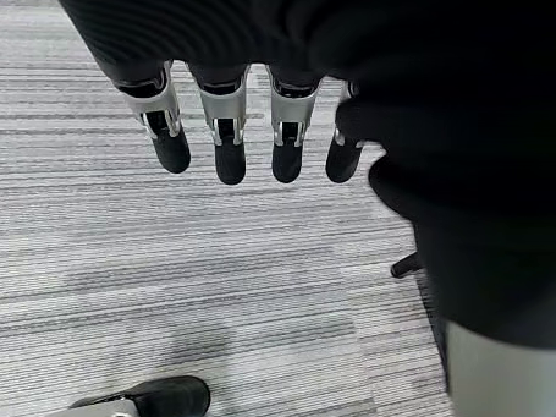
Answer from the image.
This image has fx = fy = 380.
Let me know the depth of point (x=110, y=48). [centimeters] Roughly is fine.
~9 cm
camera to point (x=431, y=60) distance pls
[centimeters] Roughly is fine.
~5 cm
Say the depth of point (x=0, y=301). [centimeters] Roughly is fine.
~47 cm
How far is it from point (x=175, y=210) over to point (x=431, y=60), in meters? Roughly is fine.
~0.56 m
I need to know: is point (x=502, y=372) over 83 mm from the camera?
No
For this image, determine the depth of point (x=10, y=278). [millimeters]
~481 mm
